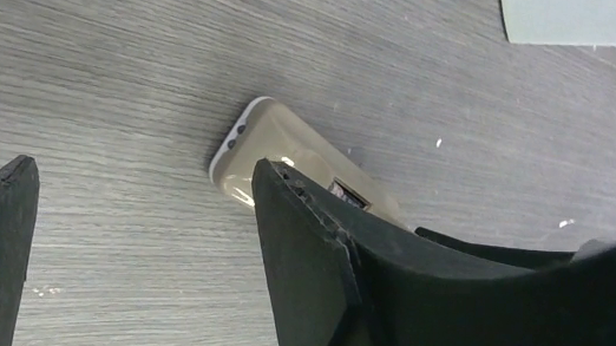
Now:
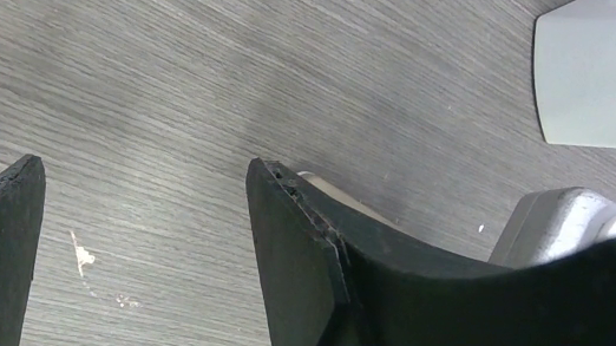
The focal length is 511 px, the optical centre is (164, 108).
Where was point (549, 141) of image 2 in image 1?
[512, 40]
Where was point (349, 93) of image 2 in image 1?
[289, 17]
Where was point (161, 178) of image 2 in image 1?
[65, 151]
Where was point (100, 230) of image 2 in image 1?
out of view
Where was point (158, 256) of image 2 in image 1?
[76, 236]
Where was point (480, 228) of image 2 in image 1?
[438, 142]
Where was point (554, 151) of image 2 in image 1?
[516, 50]
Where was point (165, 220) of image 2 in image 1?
[79, 196]
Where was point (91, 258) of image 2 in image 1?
out of view
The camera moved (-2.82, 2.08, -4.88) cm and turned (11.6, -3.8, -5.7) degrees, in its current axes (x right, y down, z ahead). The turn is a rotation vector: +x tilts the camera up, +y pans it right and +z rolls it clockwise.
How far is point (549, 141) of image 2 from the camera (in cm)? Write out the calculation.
Same point in image 1: (512, 40)
Lens distortion: small
With the camera's turn undone = (512, 40) rotated by (-11.6, 3.8, 5.7) degrees = (564, 181)
Parallax in y = 181 - 141 = 40 px
Pixels from centre = 181 - 108 = 73 px
Depth = (focal length * move down - pixels from centre * move ahead) / parallax = (511 * 2.08 - 73 * (-4.88)) / 40 = (1062.88 - (-356.24)) / 40 = 1419.12 / 40 = 35.5 cm
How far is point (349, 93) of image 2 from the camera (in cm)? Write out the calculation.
Same point in image 1: (289, 17)
Lens distortion: small
With the camera's turn undone = (289, 17) rotated by (-11.6, 3.8, 5.7) degrees = (327, 135)
Parallax in y = 135 - 93 = 42 px
Pixels from centre = 135 - 108 = 27 px
Depth = (focal length * move down - pixels from centre * move ahead) / parallax = (511 * 2.08 - 27 * (-4.88)) / 42 = (1062.88 - (-131.76)) / 42 = 1194.64 / 42 = 28.4 cm
